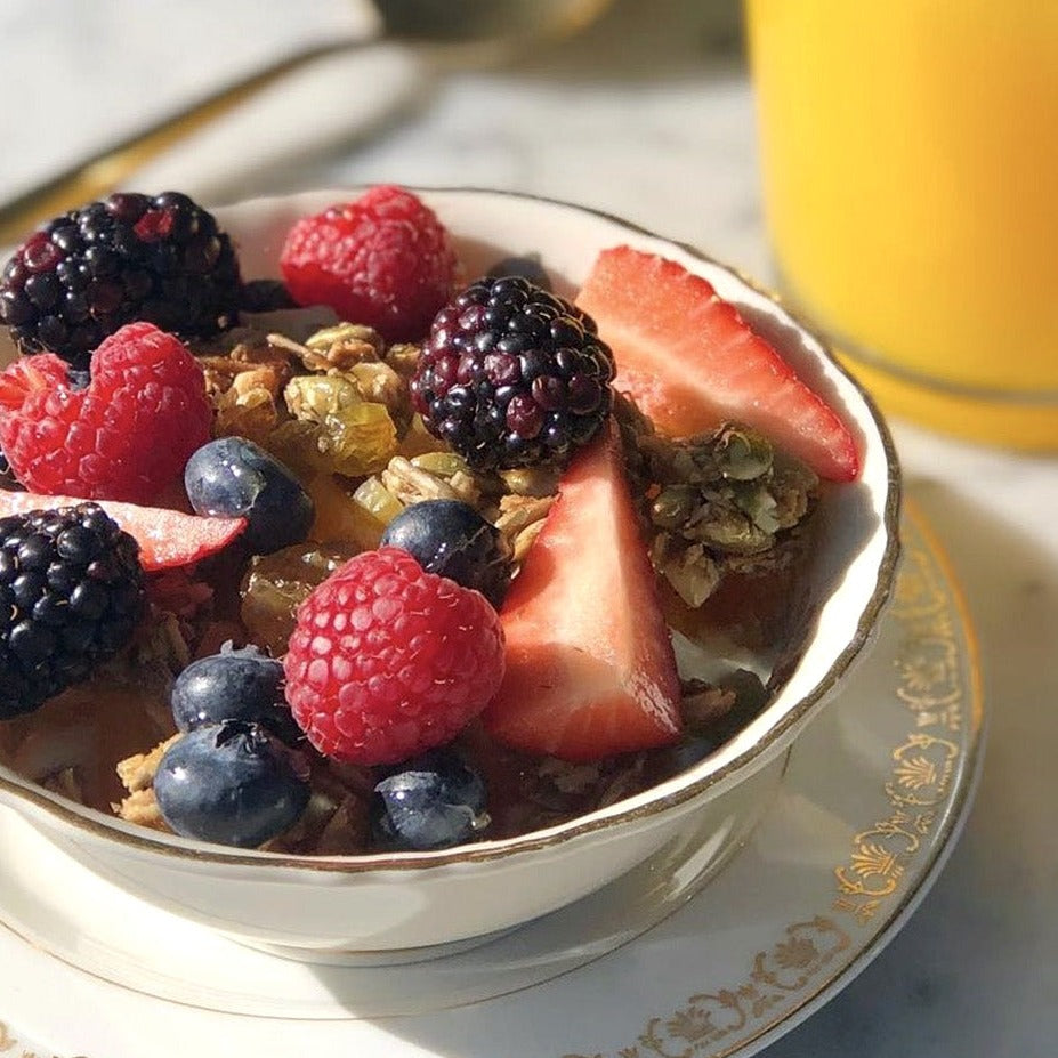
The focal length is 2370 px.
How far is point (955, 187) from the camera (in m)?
0.317
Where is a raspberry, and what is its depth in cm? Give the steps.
Position in the image: (389, 660)
Edge pixels: (293, 715), (487, 603)
Size in the image = √((487 - 293)² + (715 - 603)²) = 224 px
True size ≈ 2.1 cm
Distance = focal length × true size / size in the image = 2370 × 2.1 / 224 = 22.2 cm
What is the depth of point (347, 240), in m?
0.280
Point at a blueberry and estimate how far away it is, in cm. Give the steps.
Position in the image: (231, 784)
Edge pixels: (154, 781), (308, 788)
Size in the image = √((308 - 154)² + (788 - 781)²) = 154 px
True size ≈ 1.5 cm
Distance = focal length × true size / size in the image = 2370 × 1.5 / 154 = 23.1 cm
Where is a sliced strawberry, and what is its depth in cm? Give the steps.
Position in the image: (587, 628)
Edge pixels: (580, 758), (605, 431)
Size in the image = √((605 - 580)² + (758 - 431)²) = 328 px
True size ≈ 3.3 cm
Distance = focal length × true size / size in the image = 2370 × 3.3 / 328 = 23.8 cm
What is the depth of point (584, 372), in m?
0.247
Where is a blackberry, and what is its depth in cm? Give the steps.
Position in the image: (514, 374)
Edge pixels: (422, 354), (612, 400)
Size in the image = √((612 - 422)² + (400 - 354)²) = 195 px
True size ≈ 2.0 cm
Distance = focal length × true size / size in the image = 2370 × 2.0 / 195 = 24.3 cm
